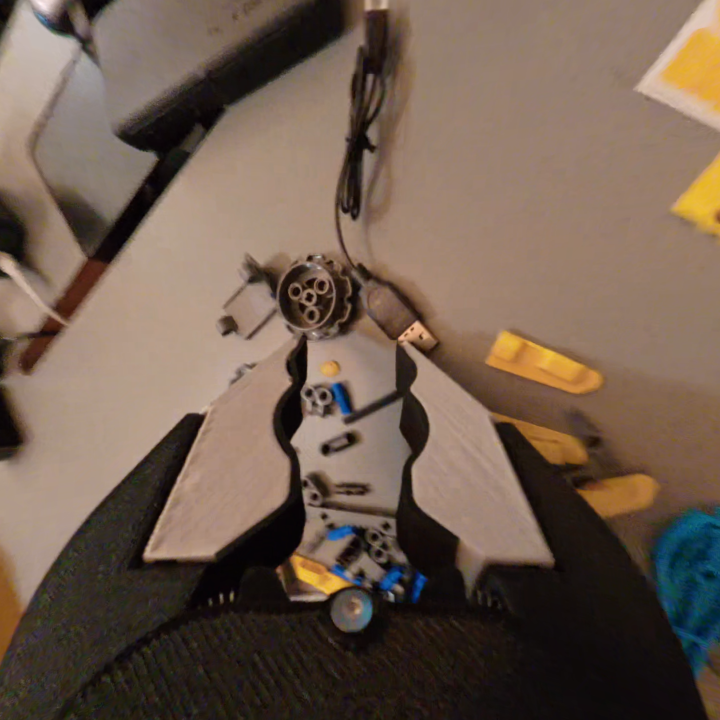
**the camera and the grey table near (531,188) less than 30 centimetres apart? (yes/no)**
Yes.

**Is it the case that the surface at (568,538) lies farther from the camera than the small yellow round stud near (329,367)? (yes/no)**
No.

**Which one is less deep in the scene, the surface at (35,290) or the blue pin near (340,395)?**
blue pin near (340,395)

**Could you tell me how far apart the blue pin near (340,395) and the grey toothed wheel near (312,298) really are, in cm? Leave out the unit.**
4.7

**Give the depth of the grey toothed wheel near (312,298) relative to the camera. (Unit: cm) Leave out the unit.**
16.7

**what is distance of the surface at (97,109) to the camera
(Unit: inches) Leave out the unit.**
9.0

